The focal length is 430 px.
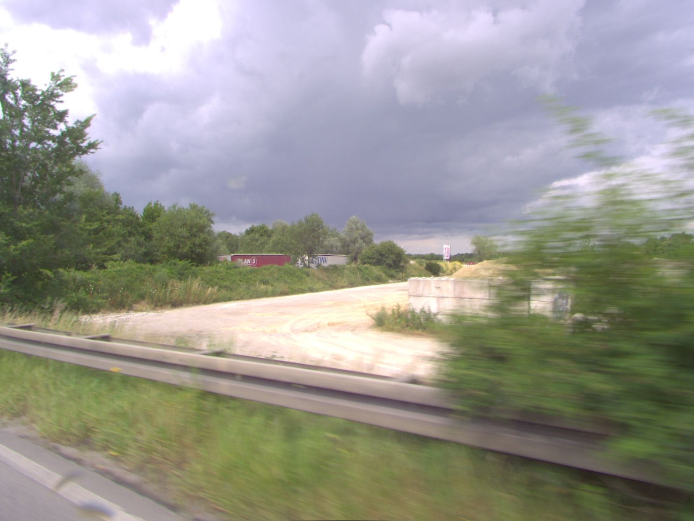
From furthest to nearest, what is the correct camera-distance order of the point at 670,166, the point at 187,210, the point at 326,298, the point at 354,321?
the point at 187,210, the point at 326,298, the point at 354,321, the point at 670,166

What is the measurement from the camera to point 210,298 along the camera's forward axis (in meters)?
40.0

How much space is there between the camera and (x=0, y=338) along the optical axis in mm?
5785

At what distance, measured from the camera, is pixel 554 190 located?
2.15m

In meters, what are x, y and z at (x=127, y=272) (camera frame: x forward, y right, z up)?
(36.18, -18.82, -0.95)

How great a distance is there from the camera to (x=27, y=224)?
1266 cm

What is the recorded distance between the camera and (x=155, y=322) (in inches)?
1000

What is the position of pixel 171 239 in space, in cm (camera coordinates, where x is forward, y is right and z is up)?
(4910, -2032, 239)

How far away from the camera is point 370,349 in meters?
16.0

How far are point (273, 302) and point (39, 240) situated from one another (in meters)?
25.6

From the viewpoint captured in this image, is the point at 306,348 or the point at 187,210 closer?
the point at 306,348

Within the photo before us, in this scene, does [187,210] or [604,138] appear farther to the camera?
[187,210]

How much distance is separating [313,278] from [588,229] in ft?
181

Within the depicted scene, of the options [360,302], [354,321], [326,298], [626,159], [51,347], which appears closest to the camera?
[626,159]

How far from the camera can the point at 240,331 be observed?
20.9m

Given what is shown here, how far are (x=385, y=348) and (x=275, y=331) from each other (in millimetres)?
7144

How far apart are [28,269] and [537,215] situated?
17031 mm

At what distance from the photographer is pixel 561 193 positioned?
89.8 inches

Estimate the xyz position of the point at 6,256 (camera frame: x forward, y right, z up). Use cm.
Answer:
(1223, -993, 11)

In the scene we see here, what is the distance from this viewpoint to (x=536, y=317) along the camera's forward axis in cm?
239

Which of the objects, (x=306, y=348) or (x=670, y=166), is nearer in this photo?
(x=670, y=166)

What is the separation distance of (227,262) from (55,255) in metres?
37.2

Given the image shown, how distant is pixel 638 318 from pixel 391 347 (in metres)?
14.7
